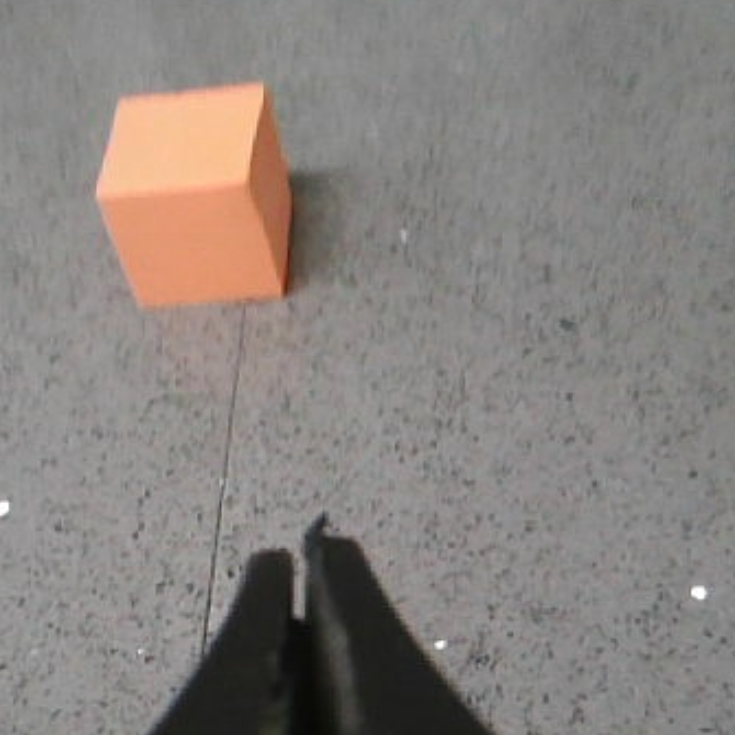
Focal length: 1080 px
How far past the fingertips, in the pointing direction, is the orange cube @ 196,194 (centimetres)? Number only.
28.6
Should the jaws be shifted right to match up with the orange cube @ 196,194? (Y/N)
N
